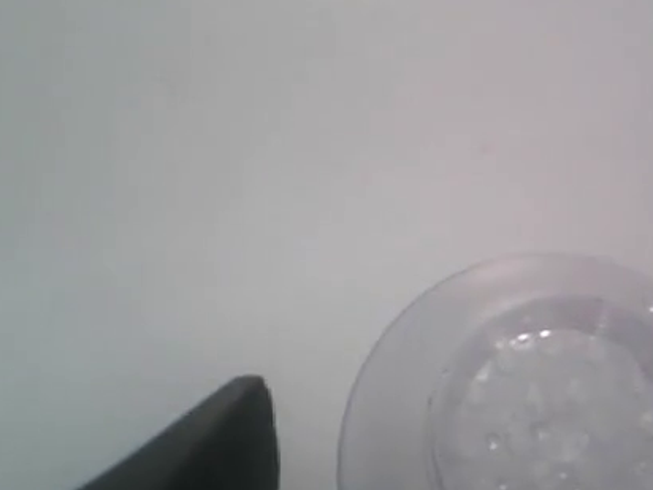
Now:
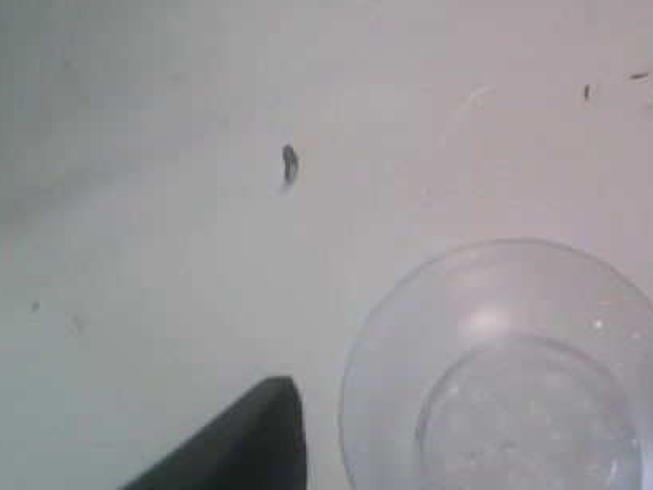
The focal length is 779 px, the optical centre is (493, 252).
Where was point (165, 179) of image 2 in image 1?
out of view
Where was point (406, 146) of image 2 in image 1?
out of view
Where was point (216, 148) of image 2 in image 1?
out of view
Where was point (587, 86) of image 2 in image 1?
out of view
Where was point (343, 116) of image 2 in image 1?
out of view
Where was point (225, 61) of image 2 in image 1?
out of view
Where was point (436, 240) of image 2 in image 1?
out of view
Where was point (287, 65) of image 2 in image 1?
out of view
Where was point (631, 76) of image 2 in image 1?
out of view
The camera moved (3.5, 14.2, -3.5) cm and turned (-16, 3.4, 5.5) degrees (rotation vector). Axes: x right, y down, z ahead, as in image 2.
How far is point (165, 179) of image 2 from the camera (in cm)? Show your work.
In image 1: out of view, so can't triangulate
Depth by eye ≈ 20.9 cm
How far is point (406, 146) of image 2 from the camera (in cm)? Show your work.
In image 1: out of view, so can't triangulate
Depth by eye ≈ 21.1 cm
